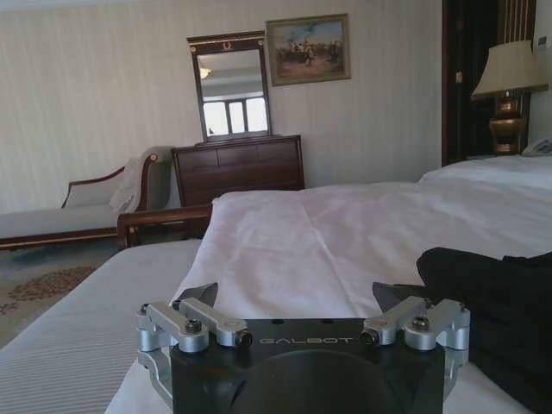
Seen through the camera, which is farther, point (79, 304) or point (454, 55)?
point (454, 55)

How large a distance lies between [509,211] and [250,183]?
2335 millimetres

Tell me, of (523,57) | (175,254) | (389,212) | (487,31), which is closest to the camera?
(389,212)

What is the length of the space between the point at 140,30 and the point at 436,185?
119.48 inches

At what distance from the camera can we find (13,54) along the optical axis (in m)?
3.106

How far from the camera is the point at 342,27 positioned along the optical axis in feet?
10.602

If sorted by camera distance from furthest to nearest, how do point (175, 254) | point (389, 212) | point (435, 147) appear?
point (435, 147)
point (175, 254)
point (389, 212)

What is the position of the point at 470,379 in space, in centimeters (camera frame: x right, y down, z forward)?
(18.1, 15.7, 31.4)

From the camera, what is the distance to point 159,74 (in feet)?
10.582

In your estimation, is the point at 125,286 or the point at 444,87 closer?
the point at 125,286

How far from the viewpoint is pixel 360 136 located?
3457mm

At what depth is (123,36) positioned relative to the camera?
314.0 centimetres

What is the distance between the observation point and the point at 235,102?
3.293 metres

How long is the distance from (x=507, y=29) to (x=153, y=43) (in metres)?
2.925

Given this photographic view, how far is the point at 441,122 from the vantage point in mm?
3465

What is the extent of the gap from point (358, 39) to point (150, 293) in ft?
10.409

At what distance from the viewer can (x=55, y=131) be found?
3.261 m

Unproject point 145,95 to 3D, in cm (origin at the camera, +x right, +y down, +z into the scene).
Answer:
(-126.1, -111.2, 325.5)

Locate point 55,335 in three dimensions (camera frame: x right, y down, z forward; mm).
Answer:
(-549, 309, 838)

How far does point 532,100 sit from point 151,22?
3183 mm

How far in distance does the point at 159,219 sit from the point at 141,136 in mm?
2050

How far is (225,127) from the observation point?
3339 millimetres

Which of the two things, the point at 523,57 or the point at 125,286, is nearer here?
the point at 125,286
